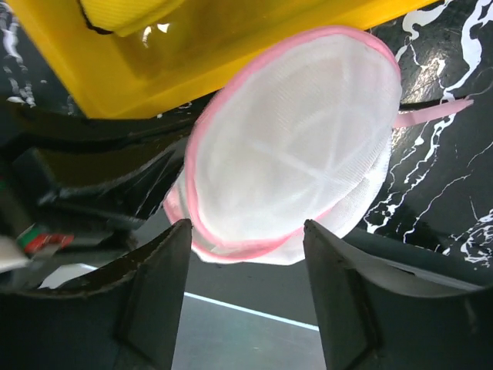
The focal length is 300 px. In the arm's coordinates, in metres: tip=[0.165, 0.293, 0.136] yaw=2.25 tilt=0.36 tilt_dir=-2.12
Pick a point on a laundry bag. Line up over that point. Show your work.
Laundry bag: at (288, 148)
Going straight down, the gripper lands at: (259, 168)
Offset right in the picture ≈ 0.020 m
Offset up in the picture ≈ 0.015 m
Picture right, in the arm's axes = (cos(yaw), sin(yaw)) = (cos(2.25), sin(2.25)) = (-0.628, 0.778)
Picture up, in the arm's axes = (-sin(yaw), cos(yaw)) = (-0.778, -0.628)
Move = offset right × picture right + offset up × picture up = 0.020 × (-0.628, 0.778) + 0.015 × (-0.778, -0.628) = (-0.024, 0.006) m
New position = tip + move = (0.165, 0.293) + (-0.024, 0.006) = (0.141, 0.299) m
Length of the move = √((-0.024)² + 0.006²) = 0.025 m
Lined up to begin with (within 0.02 m)? 0.025 ≥ 0.02, so no
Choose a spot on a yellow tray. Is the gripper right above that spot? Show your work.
Yellow tray: at (141, 75)
Going straight down, the gripper lands at: (259, 168)
Offset right in the picture ≈ -0.098 m
Offset up in the picture ≈ 0.051 m
Picture right, in the arm's axes = (cos(yaw), sin(yaw)) = (cos(2.25), sin(2.25)) = (-0.628, 0.778)
Picture up, in the arm's axes = (-sin(yaw), cos(yaw)) = (-0.778, -0.628)
Move = offset right × picture right + offset up × picture up = -0.098 × (-0.628, 0.778) + 0.051 × (-0.778, -0.628) = (0.022, -0.108) m
New position = tip + move = (0.165, 0.293) + (0.022, -0.108) = (0.187, 0.185) m
Length of the move = √(0.022² + (-0.108)²) = 0.110 m
Lined up (within 0.02 m)? 0.110 ≥ 0.02, so no
